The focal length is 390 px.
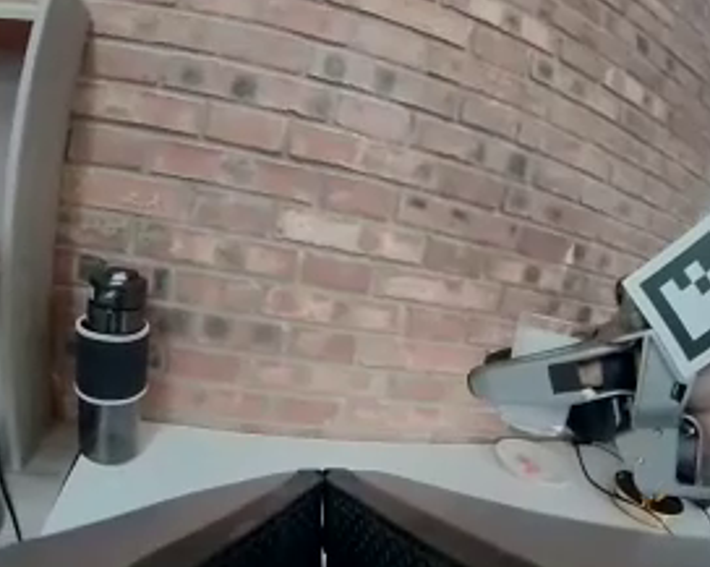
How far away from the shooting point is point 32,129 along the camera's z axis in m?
0.330

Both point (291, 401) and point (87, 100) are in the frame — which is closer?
point (87, 100)

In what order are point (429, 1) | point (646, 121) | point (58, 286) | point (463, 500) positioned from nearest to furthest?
point (463, 500) < point (58, 286) < point (429, 1) < point (646, 121)

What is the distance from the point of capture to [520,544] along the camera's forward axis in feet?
0.225

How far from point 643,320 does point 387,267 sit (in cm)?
42.2

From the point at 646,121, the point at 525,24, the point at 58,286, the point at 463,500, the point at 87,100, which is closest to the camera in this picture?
the point at 463,500

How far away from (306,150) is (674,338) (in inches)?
18.61

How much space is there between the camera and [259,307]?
1.850ft

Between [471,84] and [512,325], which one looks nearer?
[471,84]

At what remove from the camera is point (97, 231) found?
474mm

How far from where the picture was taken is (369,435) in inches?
26.32

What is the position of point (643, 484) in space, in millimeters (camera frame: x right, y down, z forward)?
(185, 127, 209)

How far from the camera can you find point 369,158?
0.559 m

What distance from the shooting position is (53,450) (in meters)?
0.433

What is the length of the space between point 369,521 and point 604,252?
82.7 centimetres

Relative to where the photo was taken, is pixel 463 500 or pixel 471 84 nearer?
pixel 463 500

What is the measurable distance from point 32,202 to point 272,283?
332mm

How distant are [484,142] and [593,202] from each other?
27.7 centimetres

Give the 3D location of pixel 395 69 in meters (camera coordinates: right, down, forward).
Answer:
(0.063, -0.314, 0.539)

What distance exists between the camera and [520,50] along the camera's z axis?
1.936ft

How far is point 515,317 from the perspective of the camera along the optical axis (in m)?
0.700

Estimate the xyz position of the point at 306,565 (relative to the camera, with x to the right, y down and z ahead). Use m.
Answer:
(-0.012, 0.078, 0.095)

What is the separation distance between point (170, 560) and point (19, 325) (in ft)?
1.555
